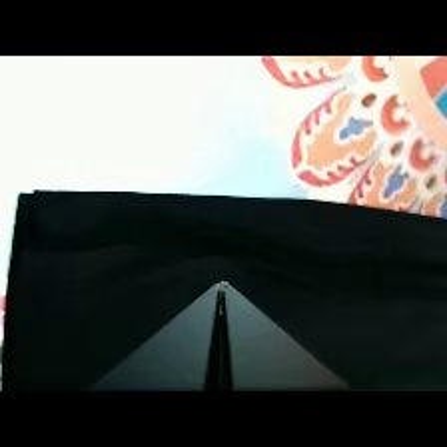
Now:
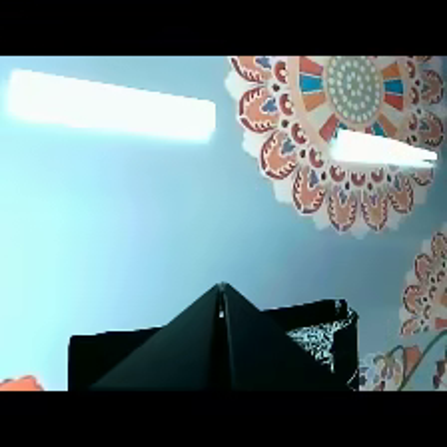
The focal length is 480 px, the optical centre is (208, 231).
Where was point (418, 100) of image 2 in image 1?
out of view
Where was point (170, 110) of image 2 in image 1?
out of view
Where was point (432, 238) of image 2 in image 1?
out of view
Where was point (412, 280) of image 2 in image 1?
out of view
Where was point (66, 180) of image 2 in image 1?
out of view
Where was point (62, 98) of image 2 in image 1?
out of view
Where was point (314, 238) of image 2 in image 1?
out of view
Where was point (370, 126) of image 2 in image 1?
out of view
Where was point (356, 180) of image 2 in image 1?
out of view
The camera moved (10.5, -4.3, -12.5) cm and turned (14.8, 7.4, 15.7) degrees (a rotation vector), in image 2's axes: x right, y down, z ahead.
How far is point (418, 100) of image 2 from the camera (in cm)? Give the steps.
In image 1: out of view, so can't triangulate
Depth ~ 62.6 cm
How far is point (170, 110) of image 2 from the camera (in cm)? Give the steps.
In image 1: out of view, so can't triangulate
Depth ~ 44.4 cm
